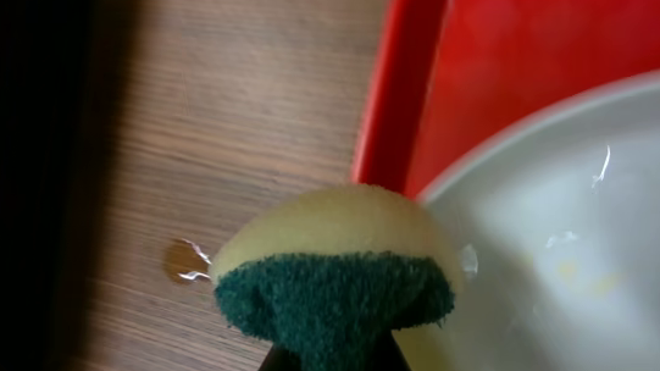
Between the surface at (534, 280) and the surface at (134, 353), the lens is nearest to the surface at (534, 280).
Going straight from the surface at (561, 295) to the surface at (534, 280) covers 0.8 centimetres.
Between the surface at (210, 78) and the surface at (561, 295), the one that comes first in depth is the surface at (561, 295).
